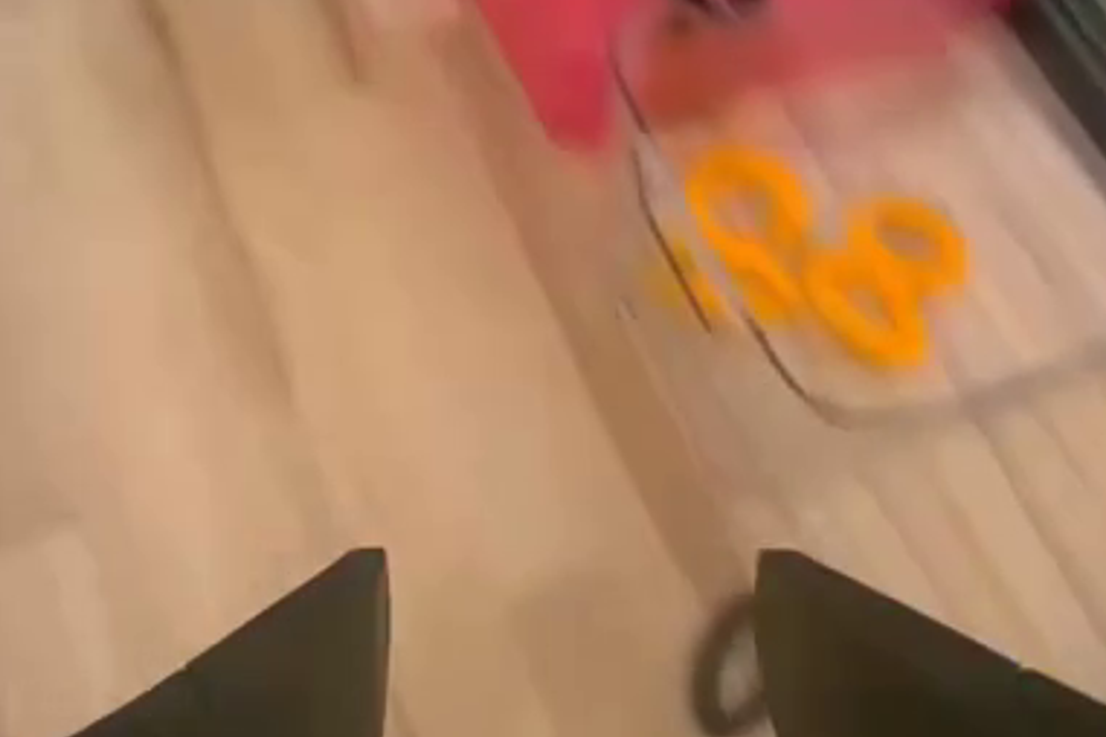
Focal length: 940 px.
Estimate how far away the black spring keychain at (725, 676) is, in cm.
33.3
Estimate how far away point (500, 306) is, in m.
0.394
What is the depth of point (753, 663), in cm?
34.5
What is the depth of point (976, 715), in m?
0.067
